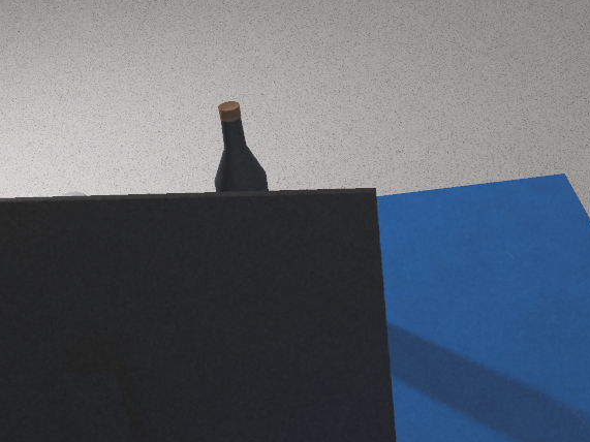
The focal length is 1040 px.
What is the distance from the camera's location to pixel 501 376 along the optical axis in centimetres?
135.6

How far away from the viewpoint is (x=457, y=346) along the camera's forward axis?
1417 millimetres

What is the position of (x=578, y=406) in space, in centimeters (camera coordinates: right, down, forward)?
(35.3, 23.1, 129.3)

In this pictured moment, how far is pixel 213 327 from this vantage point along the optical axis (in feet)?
3.25

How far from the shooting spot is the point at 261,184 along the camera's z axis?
1486mm

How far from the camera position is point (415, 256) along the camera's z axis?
1612mm

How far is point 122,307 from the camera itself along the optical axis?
3.256 feet

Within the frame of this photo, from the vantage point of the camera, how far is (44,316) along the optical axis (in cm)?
101.2

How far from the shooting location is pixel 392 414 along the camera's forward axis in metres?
1.02

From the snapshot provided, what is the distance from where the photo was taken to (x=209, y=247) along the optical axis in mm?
941
